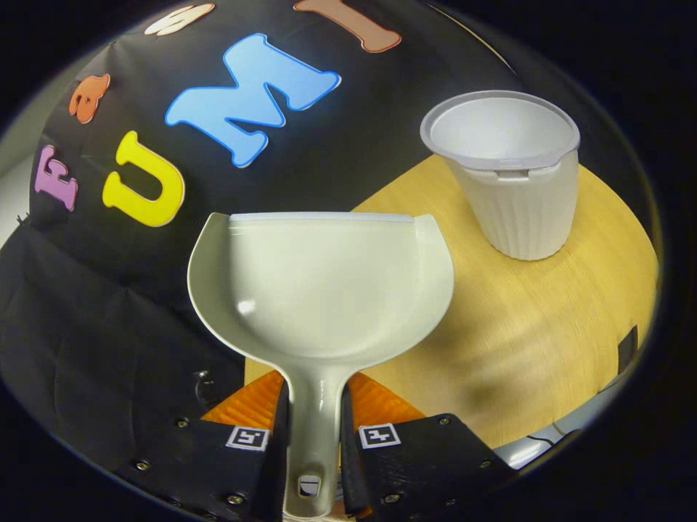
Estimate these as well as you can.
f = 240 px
The z-distance from the camera to the point at (192, 390) is 64.5 cm.
The distance from the camera to the dustpan near (319, 283) is 17.6 cm.
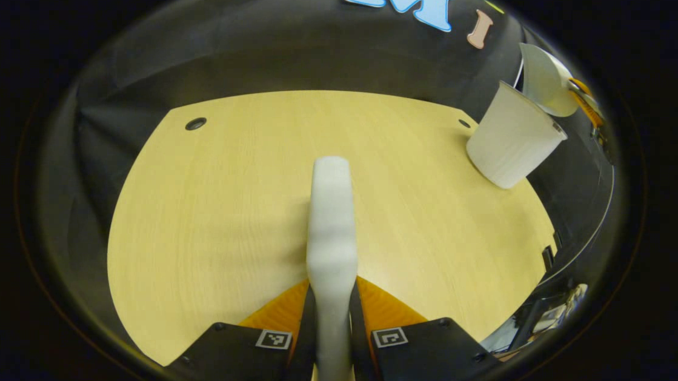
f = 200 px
The z-distance from the camera to the point at (478, 287) is 23.5 cm.
The distance from the camera to the pale wooden desktop near (215, 214) is 24.6 cm.
